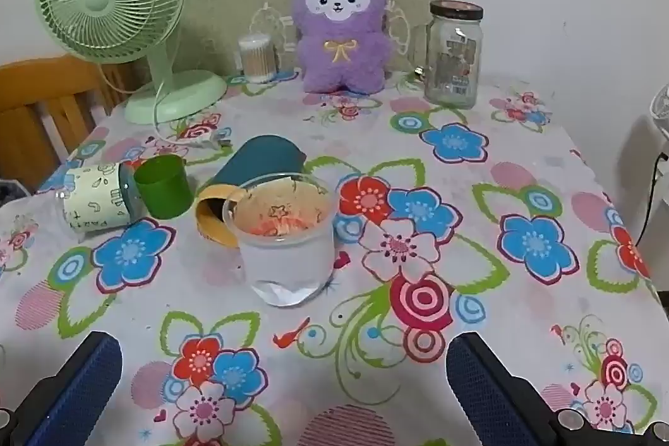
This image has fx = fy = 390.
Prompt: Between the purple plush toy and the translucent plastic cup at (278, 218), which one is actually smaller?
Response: translucent plastic cup

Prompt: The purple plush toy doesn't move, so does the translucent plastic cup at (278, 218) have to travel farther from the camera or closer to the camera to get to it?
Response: farther

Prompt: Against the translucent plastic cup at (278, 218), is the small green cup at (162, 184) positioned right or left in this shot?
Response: left

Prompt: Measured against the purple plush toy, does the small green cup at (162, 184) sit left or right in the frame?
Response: left

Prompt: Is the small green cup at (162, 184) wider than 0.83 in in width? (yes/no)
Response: yes

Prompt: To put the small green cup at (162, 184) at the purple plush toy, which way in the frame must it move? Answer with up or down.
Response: up

